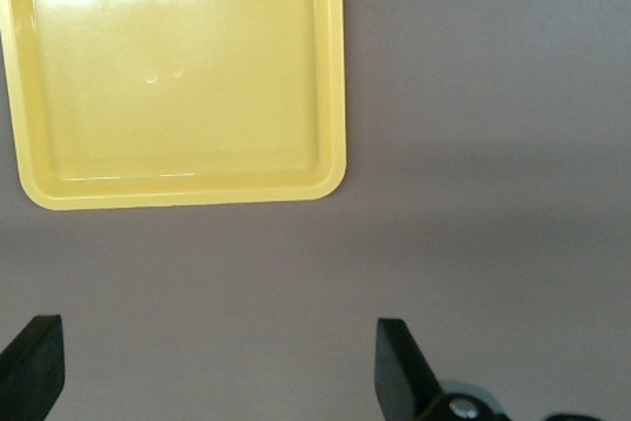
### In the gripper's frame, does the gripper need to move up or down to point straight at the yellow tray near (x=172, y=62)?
up

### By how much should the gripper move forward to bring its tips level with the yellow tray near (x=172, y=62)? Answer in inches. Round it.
approx. 16 inches

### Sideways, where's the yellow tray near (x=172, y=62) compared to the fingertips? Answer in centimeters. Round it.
8 centimeters left

